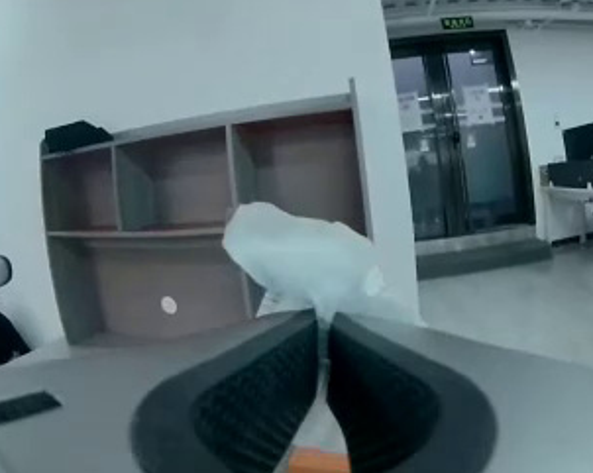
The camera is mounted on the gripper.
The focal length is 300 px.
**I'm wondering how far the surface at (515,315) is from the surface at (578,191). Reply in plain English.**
The actual distance between the surface at (578,191) and the surface at (515,315) is close to 137.6 centimeters.

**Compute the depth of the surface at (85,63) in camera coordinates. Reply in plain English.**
The range from the camera to the surface at (85,63) is 76.0 centimeters.

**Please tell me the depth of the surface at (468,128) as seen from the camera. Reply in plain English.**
The estimated depth of the surface at (468,128) from the camera is 291.6 centimeters.

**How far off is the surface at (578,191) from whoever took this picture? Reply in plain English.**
The image puts the surface at (578,191) at a depth of 208.1 centimeters.

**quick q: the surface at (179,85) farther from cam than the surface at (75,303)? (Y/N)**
N

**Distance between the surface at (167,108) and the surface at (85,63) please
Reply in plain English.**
A straight line from the surface at (167,108) to the surface at (85,63) would be 41.0 centimeters long.

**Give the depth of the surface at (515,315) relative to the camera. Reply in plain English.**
The surface at (515,315) appears at a camera distance of 196.6 centimeters.

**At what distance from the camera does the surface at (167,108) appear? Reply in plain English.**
The range from the camera to the surface at (167,108) is 72.1 centimeters.

